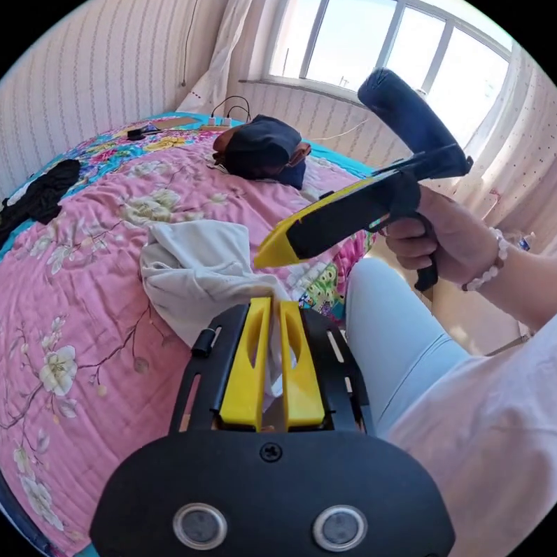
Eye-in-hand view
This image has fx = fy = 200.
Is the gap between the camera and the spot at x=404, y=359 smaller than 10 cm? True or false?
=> False
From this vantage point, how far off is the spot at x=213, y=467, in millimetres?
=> Approximately 36 mm
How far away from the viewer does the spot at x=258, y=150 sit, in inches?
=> Approximately 22.6 in
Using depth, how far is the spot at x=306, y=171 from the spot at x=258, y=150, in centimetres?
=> Approximately 26.4 cm
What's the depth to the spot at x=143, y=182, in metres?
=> Approximately 0.539 m
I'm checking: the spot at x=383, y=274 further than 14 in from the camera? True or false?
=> True
